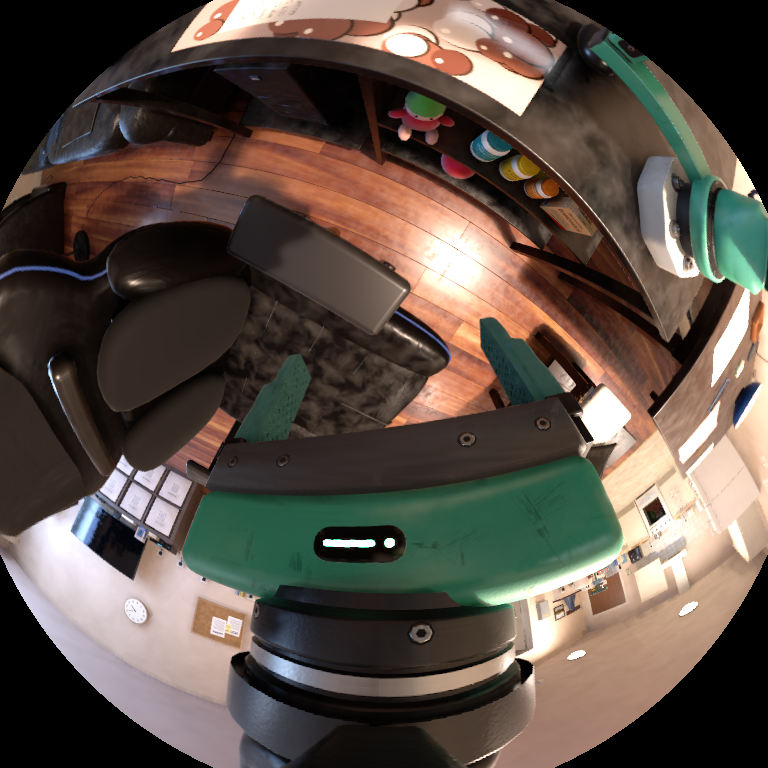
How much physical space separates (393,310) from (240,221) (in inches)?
9.25

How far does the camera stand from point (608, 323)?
96.5 cm

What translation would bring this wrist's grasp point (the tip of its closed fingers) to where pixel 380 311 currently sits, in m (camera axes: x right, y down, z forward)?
(-0.008, -0.071, 0.163)

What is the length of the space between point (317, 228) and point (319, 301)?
0.310 feet

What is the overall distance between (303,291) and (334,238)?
79mm

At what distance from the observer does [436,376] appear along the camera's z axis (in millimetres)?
1208

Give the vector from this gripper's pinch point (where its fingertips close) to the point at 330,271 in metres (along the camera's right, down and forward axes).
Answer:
(-0.068, -0.115, 0.131)

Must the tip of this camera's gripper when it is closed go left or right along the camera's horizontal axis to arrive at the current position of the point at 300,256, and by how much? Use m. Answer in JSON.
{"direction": "left", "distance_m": 0.105}

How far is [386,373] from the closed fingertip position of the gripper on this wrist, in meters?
0.460

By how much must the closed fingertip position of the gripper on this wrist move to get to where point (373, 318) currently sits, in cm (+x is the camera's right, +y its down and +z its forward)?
(-1.7, -6.4, 16.9)

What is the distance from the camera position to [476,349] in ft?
3.644

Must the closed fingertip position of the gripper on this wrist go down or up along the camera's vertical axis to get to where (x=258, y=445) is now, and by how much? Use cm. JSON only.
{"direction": "down", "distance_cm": 4.1}

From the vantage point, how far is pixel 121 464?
158.3 centimetres

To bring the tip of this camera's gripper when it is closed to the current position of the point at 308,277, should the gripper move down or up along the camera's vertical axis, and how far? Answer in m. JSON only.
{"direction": "up", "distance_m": 0.111}

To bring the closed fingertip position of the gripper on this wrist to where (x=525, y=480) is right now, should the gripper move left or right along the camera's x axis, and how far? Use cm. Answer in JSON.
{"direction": "right", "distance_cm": 2.6}

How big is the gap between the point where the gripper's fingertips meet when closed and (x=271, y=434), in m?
0.083

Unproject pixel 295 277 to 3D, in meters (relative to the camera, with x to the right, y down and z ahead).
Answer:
(-0.111, -0.134, 0.286)

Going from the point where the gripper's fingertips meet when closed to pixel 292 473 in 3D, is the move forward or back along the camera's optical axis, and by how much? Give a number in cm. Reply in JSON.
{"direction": "back", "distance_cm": 8.9}

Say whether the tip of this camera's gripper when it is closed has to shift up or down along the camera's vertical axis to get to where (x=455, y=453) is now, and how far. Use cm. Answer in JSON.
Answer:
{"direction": "down", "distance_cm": 3.7}

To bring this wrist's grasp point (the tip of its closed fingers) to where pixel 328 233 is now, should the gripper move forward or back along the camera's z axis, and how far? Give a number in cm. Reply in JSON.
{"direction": "forward", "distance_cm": 10.7}
